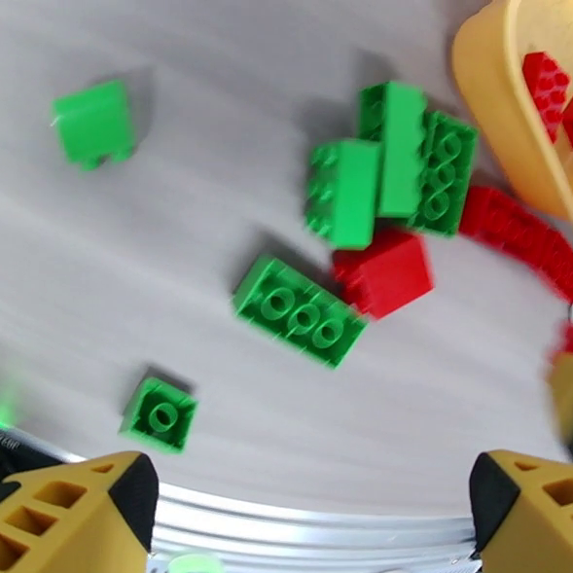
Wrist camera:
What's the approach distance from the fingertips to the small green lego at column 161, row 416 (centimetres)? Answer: Close to 8.8 cm.
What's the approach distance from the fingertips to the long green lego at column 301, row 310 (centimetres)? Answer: Close to 11.8 cm.
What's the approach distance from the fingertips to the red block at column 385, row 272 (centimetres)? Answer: Close to 12.1 cm.
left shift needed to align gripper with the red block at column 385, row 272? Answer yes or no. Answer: No
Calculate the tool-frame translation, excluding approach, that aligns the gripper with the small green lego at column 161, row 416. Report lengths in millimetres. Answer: Aligning the claw with the small green lego at column 161, row 416 in gripper coordinates takes 76 mm to the left and 69 mm down.
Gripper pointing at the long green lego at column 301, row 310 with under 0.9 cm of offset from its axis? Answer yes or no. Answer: No
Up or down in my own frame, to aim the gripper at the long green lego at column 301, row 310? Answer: In the gripper frame, the vertical direction toward the long green lego at column 301, row 310 is down.
